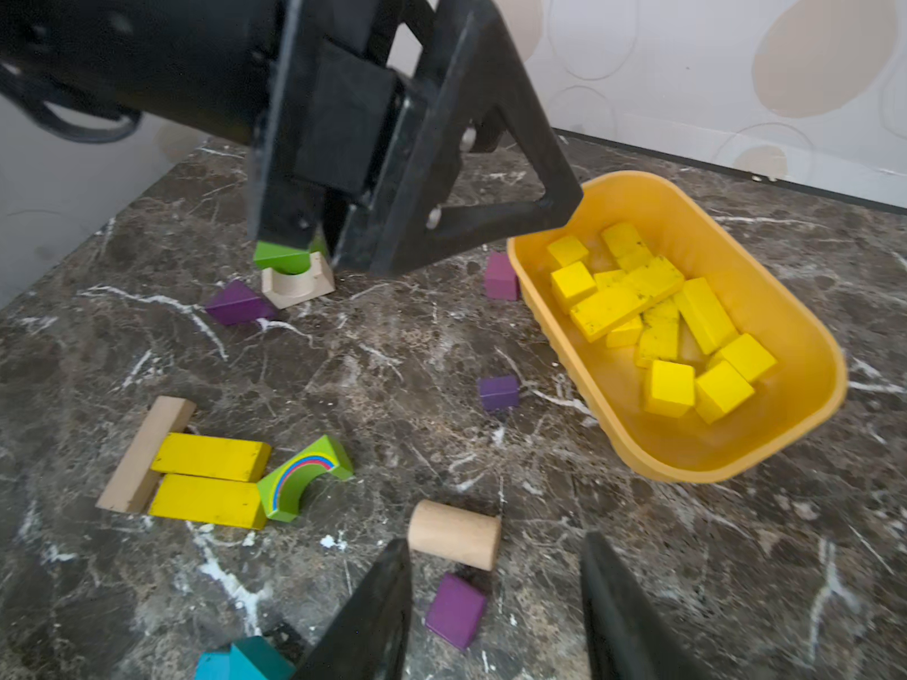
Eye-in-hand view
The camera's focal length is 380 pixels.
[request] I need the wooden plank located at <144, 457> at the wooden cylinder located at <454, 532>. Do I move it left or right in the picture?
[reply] Right.
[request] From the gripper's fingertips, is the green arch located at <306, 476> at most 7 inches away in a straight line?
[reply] No.
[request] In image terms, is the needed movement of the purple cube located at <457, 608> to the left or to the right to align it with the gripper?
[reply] Right.
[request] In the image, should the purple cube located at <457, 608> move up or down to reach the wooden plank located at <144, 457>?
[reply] Up.
